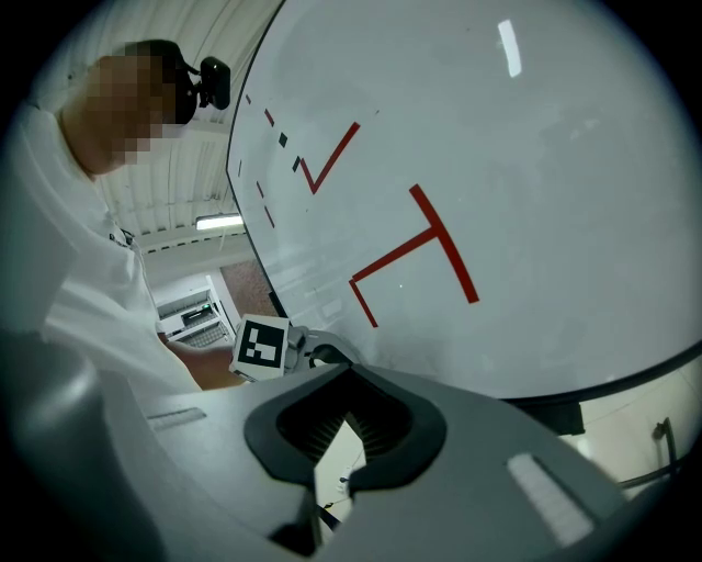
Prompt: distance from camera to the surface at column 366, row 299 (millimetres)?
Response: 234 millimetres.

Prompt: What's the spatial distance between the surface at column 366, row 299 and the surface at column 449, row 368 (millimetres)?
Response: 143 millimetres.

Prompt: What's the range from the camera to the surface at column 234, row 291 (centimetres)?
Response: 563 centimetres.

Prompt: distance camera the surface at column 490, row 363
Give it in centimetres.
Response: 14 centimetres.

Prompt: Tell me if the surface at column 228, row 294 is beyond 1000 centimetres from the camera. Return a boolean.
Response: False

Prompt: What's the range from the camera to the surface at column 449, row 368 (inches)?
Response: 7 inches.

